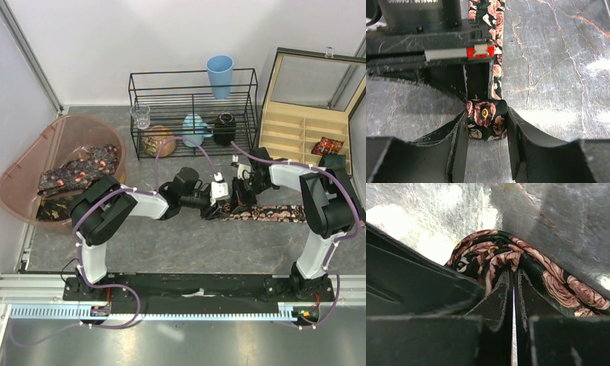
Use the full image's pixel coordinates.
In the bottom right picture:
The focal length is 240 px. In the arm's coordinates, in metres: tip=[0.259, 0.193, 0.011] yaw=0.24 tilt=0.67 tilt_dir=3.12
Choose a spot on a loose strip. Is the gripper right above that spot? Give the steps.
Loose strip: pixel (581, 294)
Where the gripper would land: (522, 266)
Gap right in the picture ≈ 0.043 m
Gap up in the picture ≈ 0.012 m (measured in the arm's xy plane; from this camera angle, the point appears below the landing spot)
Picture right, in the arm's axes = (cos(yaw), sin(yaw)) = (cos(0.24), sin(0.24)) = (0.971, 0.238)
Picture up, in the arm's axes = (-sin(yaw), cos(yaw)) = (-0.238, 0.971)
Move = gap right · picture right + gap up · picture up = 0.043 · (0.971, 0.238) + 0.012 · (-0.238, 0.971) = (0.039, 0.022) m
Goal = tip + move = (0.259, 0.193) + (0.039, 0.022) = (0.298, 0.215) m
Length of the move = √(0.039² + 0.022²) = 0.045 m
Lined up (within 0.02 m)? 0.045 ≥ 0.02, so no
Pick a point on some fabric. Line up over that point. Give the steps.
Fabric: pixel (486, 249)
Where the gripper would land: (522, 266)
Gap right in the picture ≈ -0.017 m
Gap up in the picture ≈ 0.016 m
Picture right, in the arm's axes = (cos(yaw), sin(yaw)) = (cos(0.24), sin(0.24)) = (0.971, 0.238)
Picture up, in the arm's axes = (-sin(yaw), cos(yaw)) = (-0.238, 0.971)
Move = gap right · picture right + gap up · picture up = -0.017 · (0.971, 0.238) + 0.016 · (-0.238, 0.971) = (-0.020, 0.011) m
Goal = tip + move = (0.259, 0.193) + (-0.020, 0.011) = (0.239, 0.204) m
Length of the move = √((-0.020)² + 0.011²) = 0.023 m
Lined up to begin with (within 0.02 m)? 0.023 ≥ 0.02, so no
